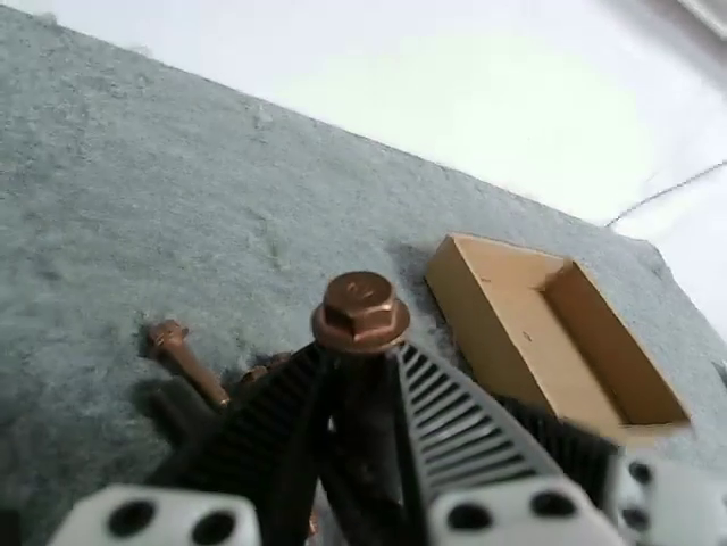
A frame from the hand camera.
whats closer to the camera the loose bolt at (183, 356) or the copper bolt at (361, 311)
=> The copper bolt.
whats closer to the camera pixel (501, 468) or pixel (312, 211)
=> Pixel (501, 468).
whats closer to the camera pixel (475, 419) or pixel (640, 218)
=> Pixel (475, 419).
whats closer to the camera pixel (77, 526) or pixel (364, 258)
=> Pixel (77, 526).
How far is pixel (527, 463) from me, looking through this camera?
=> 8.6 centimetres.
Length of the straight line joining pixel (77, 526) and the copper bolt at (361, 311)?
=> 6.3 centimetres.
